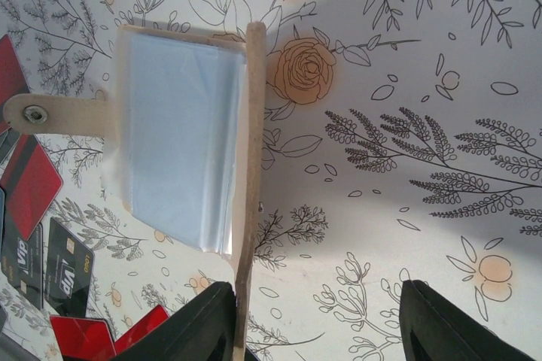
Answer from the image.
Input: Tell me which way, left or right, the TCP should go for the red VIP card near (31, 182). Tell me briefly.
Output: Hmm, left.
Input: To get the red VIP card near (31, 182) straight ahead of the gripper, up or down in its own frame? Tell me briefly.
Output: Move the gripper down.
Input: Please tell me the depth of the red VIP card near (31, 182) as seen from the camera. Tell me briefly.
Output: Somewhere near 24.3 cm.
